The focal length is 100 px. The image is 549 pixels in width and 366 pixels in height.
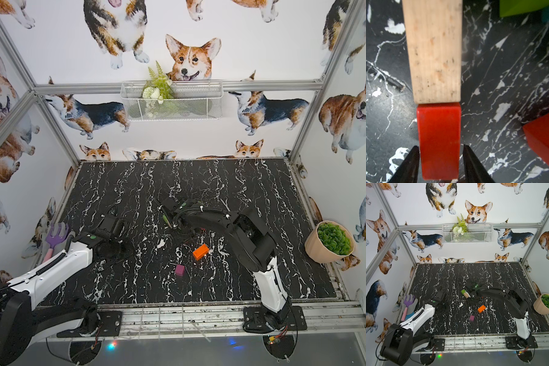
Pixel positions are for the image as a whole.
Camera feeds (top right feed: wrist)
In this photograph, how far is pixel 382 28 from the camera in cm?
7.2

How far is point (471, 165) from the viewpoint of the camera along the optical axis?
0.078 metres

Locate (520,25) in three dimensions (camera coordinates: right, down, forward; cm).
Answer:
(4.9, -4.9, 9.0)

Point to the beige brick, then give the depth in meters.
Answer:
[435,52], 0.060 meters

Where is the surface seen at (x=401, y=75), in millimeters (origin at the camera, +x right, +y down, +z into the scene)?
(-49, -13, 83)

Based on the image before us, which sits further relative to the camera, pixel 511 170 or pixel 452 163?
pixel 511 170

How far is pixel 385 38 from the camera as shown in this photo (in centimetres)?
7.4

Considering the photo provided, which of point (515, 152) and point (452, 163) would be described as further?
point (515, 152)

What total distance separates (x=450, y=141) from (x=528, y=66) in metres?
0.090

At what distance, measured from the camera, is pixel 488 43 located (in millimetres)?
89

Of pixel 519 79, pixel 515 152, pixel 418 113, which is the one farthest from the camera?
pixel 515 152

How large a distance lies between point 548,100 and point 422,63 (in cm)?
12.3

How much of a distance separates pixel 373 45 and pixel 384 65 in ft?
0.053

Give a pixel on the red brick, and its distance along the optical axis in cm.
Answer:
(438,134), 7.1 cm

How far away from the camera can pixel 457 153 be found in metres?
0.077

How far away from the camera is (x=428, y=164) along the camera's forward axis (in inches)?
3.01

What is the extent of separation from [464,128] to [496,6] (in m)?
0.100

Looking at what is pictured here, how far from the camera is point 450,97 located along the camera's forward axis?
6.7 cm

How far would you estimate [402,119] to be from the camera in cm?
9.4
